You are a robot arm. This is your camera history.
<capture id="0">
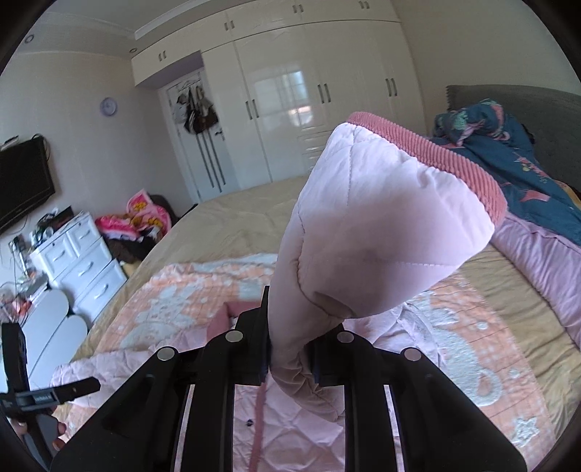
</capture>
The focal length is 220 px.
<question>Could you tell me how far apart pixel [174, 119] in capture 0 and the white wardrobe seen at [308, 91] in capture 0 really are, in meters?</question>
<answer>It comes to 2.0 m.</answer>
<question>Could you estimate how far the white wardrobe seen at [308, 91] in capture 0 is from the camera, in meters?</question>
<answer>Maybe 2.0 m.</answer>
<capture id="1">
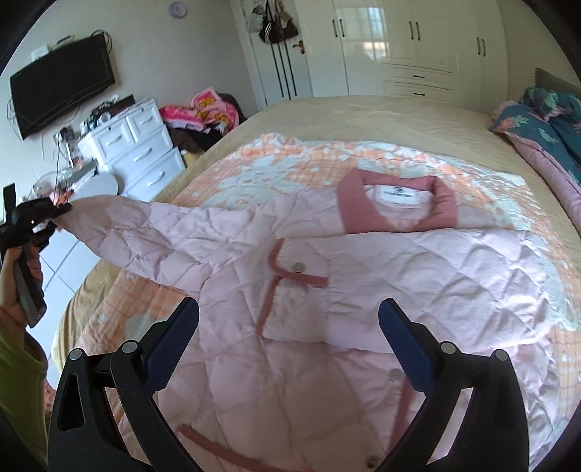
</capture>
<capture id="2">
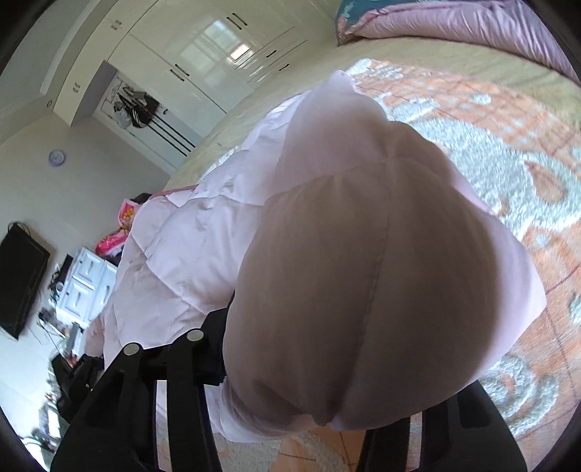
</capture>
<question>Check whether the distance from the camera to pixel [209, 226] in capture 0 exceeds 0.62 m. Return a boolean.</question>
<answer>true</answer>
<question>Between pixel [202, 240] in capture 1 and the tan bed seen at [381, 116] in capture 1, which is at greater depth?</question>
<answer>My answer is the tan bed seen at [381, 116] in capture 1.</answer>
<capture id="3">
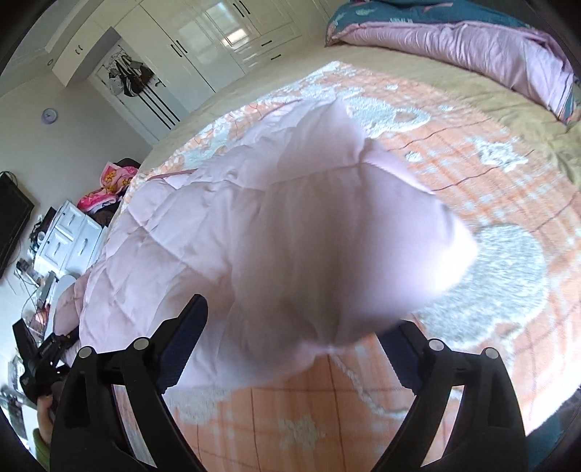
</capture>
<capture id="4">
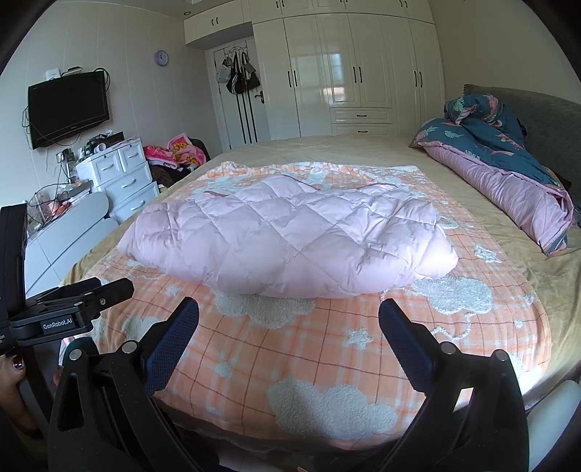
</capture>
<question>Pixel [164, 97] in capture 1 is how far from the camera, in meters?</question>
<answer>Approximately 1.5 m.</answer>
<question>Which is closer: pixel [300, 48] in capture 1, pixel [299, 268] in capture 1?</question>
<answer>Pixel [299, 268] in capture 1 is closer.</answer>
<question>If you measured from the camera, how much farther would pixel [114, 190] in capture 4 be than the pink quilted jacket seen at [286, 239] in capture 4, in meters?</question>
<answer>Just about 0.9 m.</answer>
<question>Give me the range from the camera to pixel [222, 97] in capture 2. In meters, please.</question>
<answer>Maybe 2.0 m.</answer>
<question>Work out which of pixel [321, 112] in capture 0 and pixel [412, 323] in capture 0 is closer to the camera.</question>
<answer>Pixel [412, 323] in capture 0 is nearer.</answer>
